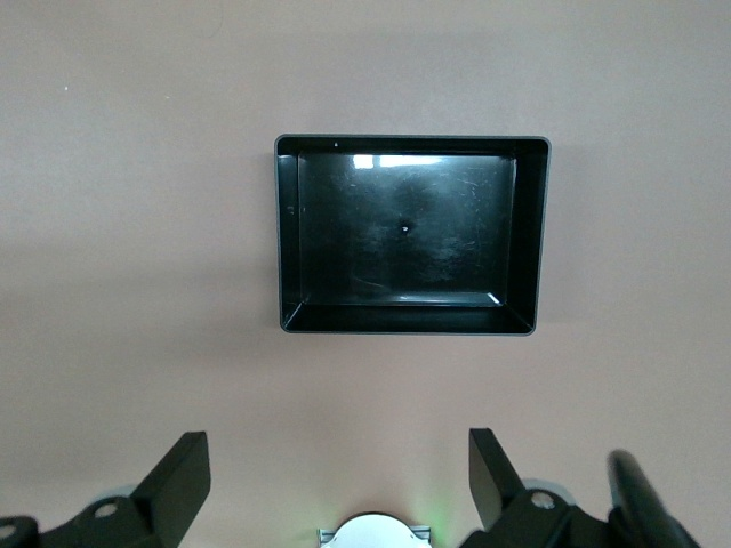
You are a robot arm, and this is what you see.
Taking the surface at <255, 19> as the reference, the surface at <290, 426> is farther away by 124 mm.
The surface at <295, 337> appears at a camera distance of 668 mm.
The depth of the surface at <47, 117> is 607 mm.
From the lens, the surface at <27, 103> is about 604 mm away.
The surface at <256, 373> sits 682 mm from the camera.
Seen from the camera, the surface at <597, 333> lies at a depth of 653 mm.
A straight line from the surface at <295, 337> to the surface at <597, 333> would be 452 mm long.
